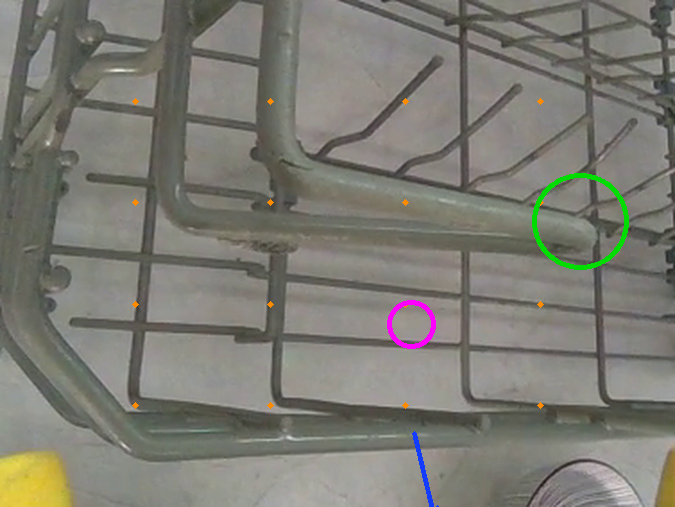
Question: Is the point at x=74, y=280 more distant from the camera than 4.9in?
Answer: yes

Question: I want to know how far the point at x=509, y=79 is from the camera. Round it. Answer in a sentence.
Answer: The distance between the lens and the point at x=509, y=79 is 18in.

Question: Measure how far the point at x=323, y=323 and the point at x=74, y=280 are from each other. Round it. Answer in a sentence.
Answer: The point at x=323, y=323 and the point at x=74, y=280 sit about 5in from each other.

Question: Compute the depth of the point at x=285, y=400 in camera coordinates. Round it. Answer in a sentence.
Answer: The point at x=285, y=400 lies at roughly 13in from the camera.

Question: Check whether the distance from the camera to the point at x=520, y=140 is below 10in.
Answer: no

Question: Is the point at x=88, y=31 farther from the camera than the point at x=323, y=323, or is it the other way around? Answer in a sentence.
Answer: Of the point at x=88, y=31 and the point at x=323, y=323, the one with the larger depth is the point at x=323, y=323.

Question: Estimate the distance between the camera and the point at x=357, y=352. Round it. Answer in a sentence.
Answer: Looking through the camera, the point at x=357, y=352 is about 14in away.

